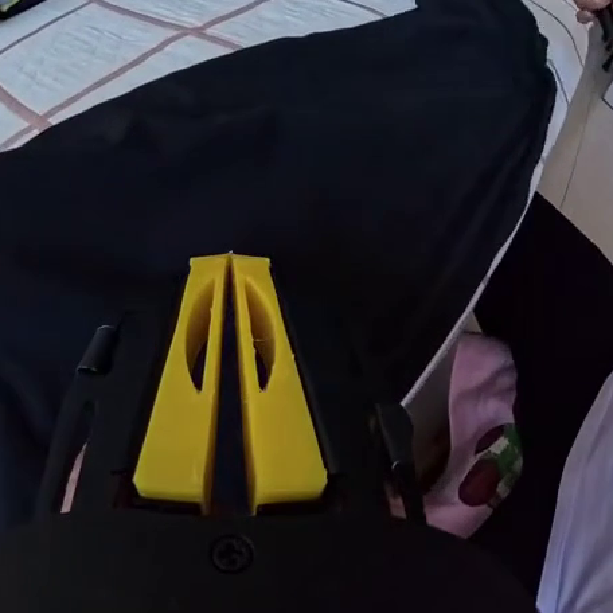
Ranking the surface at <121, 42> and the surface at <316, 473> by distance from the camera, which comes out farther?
the surface at <121, 42>
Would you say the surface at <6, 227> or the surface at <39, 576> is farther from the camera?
the surface at <6, 227>
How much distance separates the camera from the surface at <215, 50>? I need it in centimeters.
about 37.2 cm
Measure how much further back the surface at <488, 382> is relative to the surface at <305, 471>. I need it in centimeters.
about 54.7 cm
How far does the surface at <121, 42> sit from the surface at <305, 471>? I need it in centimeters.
about 53.2 cm
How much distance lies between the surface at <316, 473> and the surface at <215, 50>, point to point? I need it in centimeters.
about 46.1 cm
